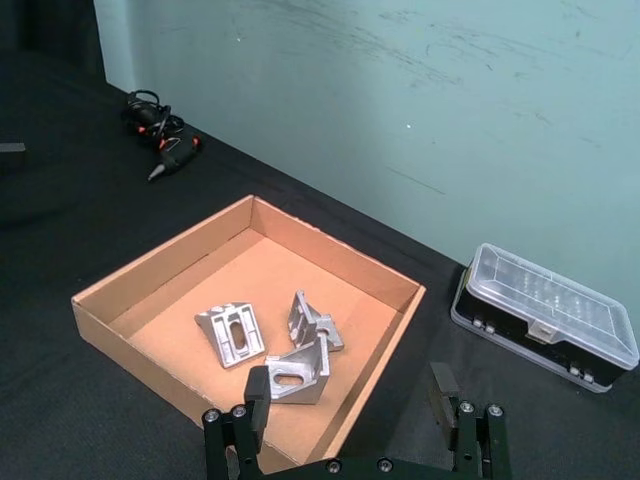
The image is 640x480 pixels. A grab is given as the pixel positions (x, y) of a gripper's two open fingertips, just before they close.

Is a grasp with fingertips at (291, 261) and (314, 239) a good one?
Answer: Yes

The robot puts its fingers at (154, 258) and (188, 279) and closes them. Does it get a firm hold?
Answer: Yes

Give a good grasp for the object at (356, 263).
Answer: [[349, 358], [403, 386]]

